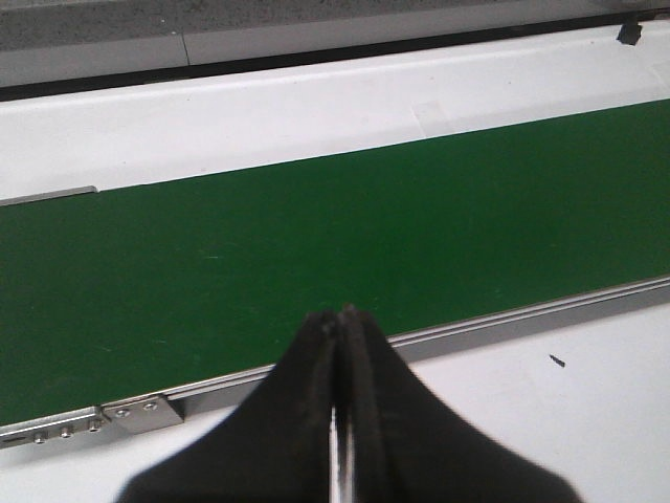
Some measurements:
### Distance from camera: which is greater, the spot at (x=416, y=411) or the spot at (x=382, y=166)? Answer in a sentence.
The spot at (x=382, y=166) is further.

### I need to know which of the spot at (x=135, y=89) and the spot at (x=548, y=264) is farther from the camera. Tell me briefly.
Looks like the spot at (x=135, y=89).

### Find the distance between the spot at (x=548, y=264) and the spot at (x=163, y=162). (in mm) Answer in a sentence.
My estimate is 328 millimeters.

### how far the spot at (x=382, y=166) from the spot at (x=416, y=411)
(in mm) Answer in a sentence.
I'd say 320 millimeters.

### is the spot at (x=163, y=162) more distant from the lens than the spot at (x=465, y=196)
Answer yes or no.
yes

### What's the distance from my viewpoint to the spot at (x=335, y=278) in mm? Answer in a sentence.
That's 337 millimeters.

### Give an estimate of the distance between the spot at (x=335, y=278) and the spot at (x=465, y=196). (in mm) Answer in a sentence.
That's roughly 118 millimeters.

